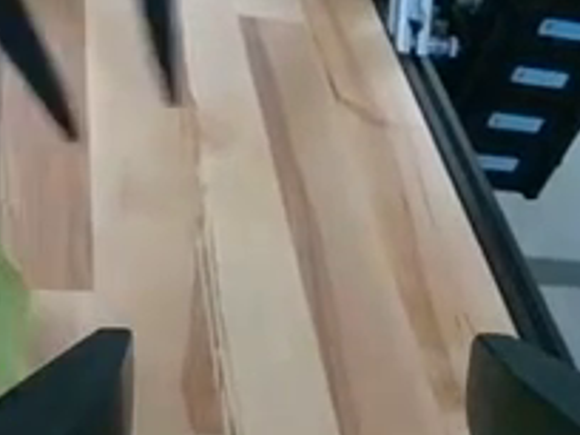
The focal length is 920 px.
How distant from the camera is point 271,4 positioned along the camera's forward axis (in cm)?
53.5

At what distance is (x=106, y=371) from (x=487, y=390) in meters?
0.041

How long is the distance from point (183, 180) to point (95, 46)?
100mm

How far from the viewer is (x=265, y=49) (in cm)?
49.7

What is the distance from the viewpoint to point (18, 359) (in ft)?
0.989

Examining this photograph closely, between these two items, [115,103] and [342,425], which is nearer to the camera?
[342,425]

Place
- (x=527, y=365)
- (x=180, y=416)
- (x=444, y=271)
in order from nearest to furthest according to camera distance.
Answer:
(x=527, y=365)
(x=180, y=416)
(x=444, y=271)

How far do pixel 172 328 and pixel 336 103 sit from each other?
7.22 inches

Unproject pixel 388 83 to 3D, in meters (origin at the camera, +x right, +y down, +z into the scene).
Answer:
(0.053, -0.073, 0.508)

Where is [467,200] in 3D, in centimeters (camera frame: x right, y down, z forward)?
(8.6, -0.8, 45.4)

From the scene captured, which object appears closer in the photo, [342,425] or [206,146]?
[342,425]

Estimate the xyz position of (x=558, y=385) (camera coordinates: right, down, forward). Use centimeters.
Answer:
(2.6, 1.6, 9.2)

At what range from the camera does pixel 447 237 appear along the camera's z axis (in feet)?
1.406

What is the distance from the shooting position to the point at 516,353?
0.100 meters

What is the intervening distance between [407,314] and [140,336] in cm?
11.4

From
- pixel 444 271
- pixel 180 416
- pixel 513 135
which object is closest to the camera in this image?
pixel 180 416

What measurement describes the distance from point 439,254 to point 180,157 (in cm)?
12.4

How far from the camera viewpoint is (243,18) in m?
0.515

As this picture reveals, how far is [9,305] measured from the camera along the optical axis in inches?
11.92

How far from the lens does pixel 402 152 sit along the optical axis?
0.465m

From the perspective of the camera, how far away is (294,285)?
1.237 feet

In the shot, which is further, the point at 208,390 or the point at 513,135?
the point at 513,135

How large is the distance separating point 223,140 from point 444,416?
0.540 ft
